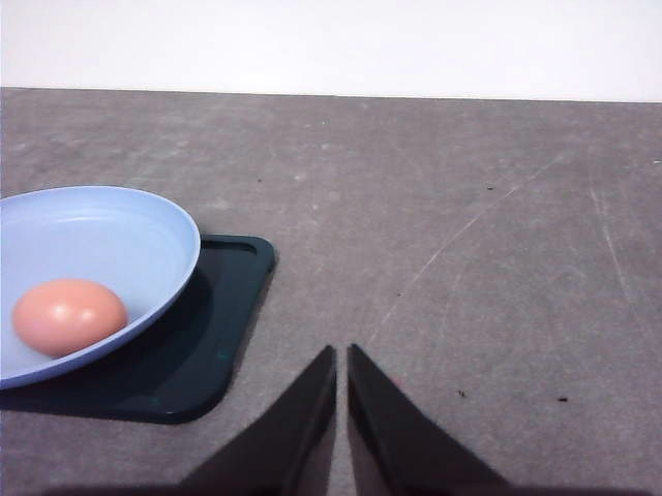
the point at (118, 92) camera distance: 69.8cm.
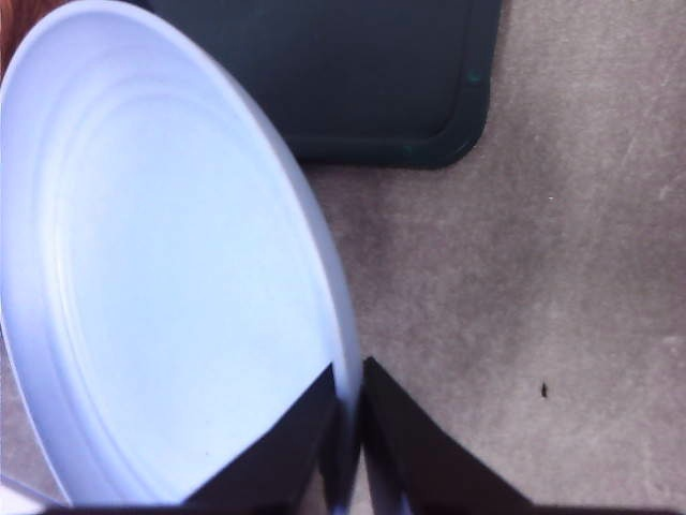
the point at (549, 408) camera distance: 19.3cm.
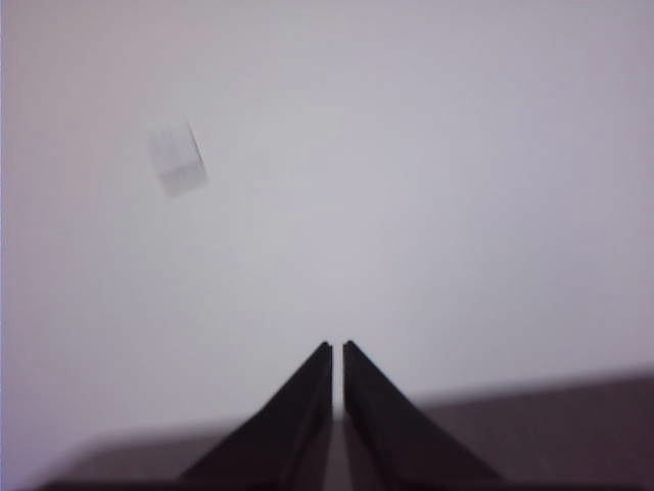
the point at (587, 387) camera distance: 64.3cm.
